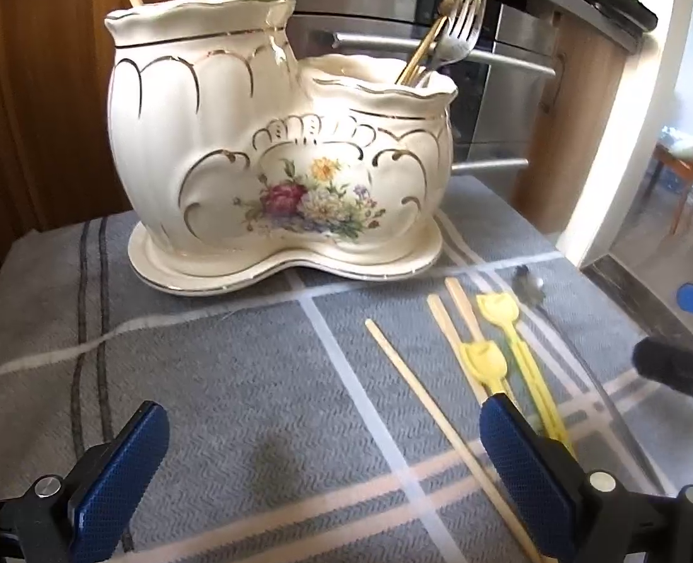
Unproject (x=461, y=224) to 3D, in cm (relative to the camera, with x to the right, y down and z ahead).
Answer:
(9.0, -4.5, 29.3)

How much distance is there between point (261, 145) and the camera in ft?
0.483

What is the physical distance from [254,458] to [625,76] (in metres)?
1.265

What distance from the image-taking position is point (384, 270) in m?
0.204

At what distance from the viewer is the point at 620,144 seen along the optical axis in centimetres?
89.6

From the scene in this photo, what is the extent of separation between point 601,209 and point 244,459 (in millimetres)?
1271

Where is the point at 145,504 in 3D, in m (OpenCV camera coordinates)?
(-0.078, 0.087, 0.118)

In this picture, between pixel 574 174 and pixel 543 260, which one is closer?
pixel 543 260

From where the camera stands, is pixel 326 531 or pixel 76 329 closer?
pixel 326 531

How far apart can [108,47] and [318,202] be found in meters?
0.347

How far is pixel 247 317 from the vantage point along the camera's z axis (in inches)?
7.87

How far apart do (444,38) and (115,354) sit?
0.243 meters

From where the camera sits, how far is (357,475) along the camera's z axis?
14.3 centimetres

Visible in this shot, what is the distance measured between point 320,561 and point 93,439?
0.354 ft

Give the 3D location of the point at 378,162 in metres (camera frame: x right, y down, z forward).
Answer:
(0.014, -0.051, 0.161)

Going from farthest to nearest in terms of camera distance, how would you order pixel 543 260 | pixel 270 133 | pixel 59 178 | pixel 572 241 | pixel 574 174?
pixel 572 241 > pixel 574 174 > pixel 59 178 > pixel 543 260 > pixel 270 133

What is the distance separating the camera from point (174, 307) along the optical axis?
19.7cm

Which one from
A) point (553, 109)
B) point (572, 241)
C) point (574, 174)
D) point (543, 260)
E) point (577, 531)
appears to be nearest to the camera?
point (577, 531)

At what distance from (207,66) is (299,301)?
0.133 meters

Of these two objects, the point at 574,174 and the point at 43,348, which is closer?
the point at 43,348

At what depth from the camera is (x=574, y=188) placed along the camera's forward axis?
1030 millimetres

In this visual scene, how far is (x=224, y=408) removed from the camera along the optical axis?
158 millimetres

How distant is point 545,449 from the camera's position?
3.09 inches
